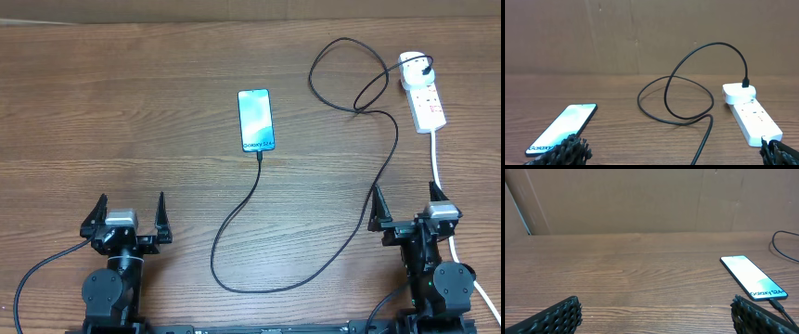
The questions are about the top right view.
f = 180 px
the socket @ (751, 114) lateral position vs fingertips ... Right: 15.1 centimetres
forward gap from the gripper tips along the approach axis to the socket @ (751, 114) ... 24.4 centimetres
